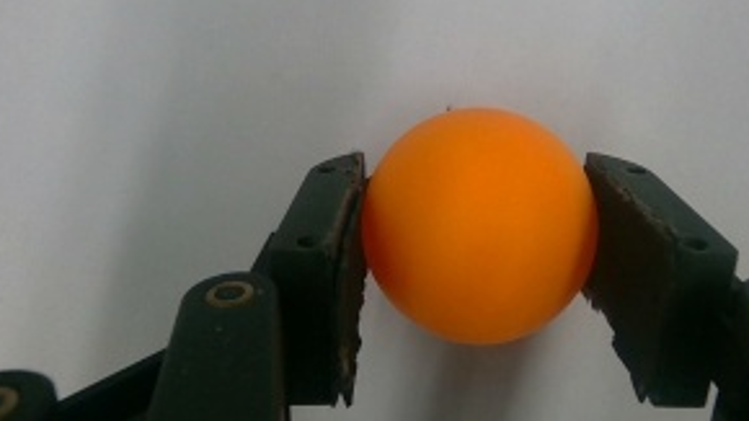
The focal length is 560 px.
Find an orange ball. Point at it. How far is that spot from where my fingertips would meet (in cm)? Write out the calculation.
Where the fingertips would meet: at (474, 200), depth ≈ 11.4 cm
Orange ball: at (481, 207), depth ≈ 7.6 cm
Ahead = object depth - fingertip depth = 7.6 - 11.4 = -3.8 cm
Right of the fingertips ≈ -0.2 cm
Down from the fingertips ≈ -0.1 cm
Straight-line distance = sqrt(ahead^2 + right^2 + down^2) = sqrt((-3.8)^2 + (-0.2)^2 + (-0.1)^2) = 3.8 cm
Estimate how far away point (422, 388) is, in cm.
13.2
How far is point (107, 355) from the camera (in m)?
0.14
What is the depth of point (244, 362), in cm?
5.5
